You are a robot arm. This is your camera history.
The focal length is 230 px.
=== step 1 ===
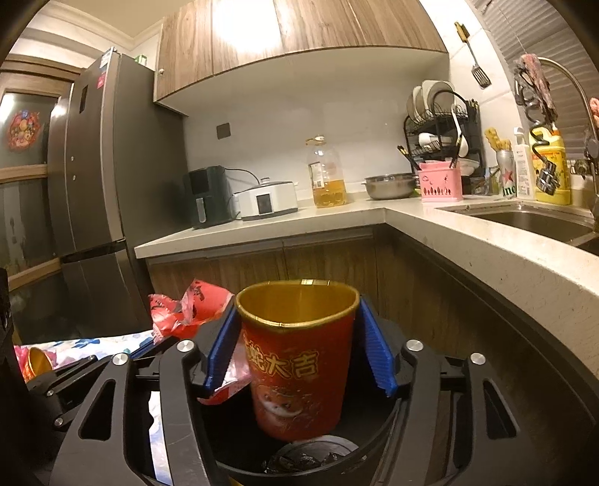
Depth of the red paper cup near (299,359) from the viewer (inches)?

3.7

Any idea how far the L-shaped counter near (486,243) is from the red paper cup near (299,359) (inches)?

8.9

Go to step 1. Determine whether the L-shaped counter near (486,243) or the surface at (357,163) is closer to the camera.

L-shaped counter near (486,243)

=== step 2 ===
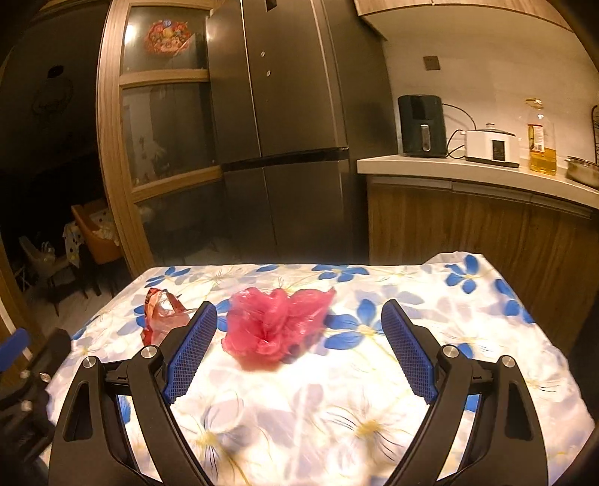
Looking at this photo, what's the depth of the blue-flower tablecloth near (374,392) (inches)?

6.6

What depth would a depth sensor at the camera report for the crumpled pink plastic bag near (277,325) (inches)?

7.6

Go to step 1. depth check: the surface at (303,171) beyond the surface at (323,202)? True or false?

true

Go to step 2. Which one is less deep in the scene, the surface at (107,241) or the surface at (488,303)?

surface at (488,303)

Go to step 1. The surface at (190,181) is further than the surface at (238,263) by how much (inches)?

10.5

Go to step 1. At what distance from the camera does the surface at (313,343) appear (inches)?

3.7

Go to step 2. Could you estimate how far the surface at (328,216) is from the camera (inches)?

32.0

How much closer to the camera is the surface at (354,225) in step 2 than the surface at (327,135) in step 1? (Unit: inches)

13.4

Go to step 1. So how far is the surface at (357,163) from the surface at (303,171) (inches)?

11.8

